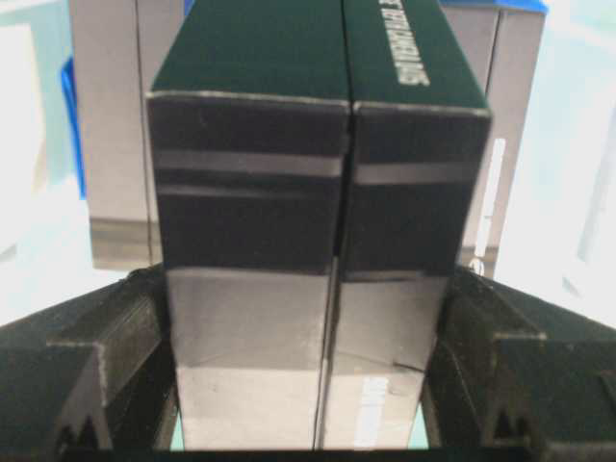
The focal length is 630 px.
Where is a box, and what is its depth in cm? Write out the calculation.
Position in the image: (308, 242)
Opposite edges: (161, 224), (337, 224)
Apparent span = 337 - 161 = 176 px
Physical span ≈ 3.1 cm
Depth = focal length * physical span / apparent span = 630 * 3.1 / 176 = 11.1 cm
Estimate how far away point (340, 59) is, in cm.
10.5
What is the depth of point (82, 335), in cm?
9.7
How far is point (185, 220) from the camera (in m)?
0.108
